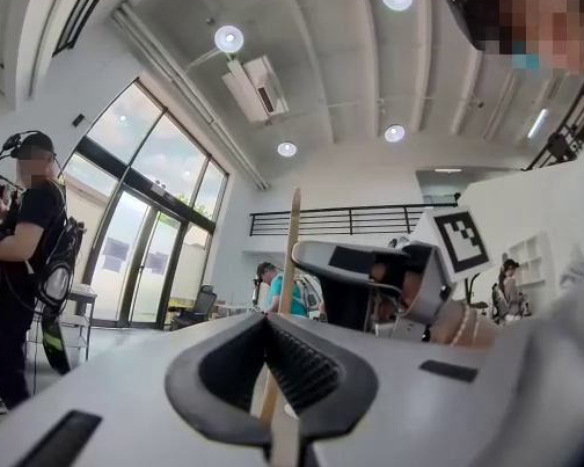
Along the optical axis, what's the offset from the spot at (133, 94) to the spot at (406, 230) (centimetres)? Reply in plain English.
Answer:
The spot at (406, 230) sits 253 cm further back.
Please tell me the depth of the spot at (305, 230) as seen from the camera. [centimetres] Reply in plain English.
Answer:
It's about 534 cm away.
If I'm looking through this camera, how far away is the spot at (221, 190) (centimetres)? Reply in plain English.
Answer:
It's roughly 495 cm from the lens.
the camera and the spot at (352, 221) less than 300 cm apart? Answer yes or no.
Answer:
no
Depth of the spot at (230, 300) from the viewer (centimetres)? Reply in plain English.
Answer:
The camera is 470 cm from the spot at (230, 300).
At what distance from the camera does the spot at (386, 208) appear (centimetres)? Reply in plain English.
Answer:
Close to 485 cm.
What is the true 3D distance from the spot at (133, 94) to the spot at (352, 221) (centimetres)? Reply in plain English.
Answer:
619 cm
